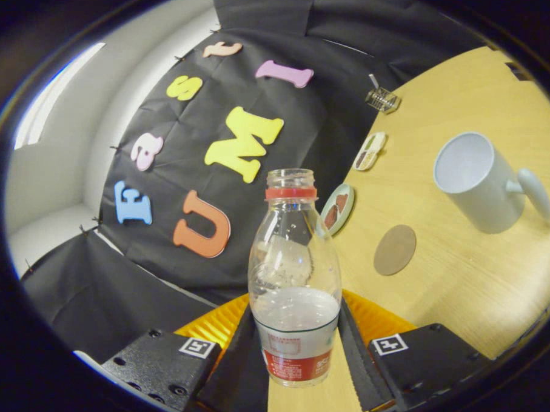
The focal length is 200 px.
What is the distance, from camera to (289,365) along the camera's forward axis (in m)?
0.084

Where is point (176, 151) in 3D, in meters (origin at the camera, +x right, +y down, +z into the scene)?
(-0.522, -0.330, 0.919)

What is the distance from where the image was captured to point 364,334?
69 millimetres

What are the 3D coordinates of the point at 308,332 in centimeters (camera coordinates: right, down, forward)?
(1.6, 7.7, 8.4)

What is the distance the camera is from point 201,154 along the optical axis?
89.9cm

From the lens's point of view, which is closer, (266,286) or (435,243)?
(266,286)

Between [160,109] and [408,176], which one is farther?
[160,109]

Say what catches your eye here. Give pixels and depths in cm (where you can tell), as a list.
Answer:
- wooden table [463, 282]
- clear plastic bottle [295, 276]
- white mug [476, 181]
- round brown coaster [395, 250]: 25.5 cm

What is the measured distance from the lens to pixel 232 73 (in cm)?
83.4

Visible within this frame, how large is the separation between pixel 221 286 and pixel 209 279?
0.073m

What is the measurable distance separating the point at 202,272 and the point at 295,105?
3.438ft

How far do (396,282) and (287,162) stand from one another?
2.316 feet

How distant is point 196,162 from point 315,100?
2.141 feet

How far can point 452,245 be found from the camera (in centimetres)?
15.4

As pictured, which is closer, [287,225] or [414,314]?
[287,225]

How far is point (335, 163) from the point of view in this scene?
0.793m

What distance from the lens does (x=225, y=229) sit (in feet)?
2.970

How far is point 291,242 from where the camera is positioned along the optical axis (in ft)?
0.316
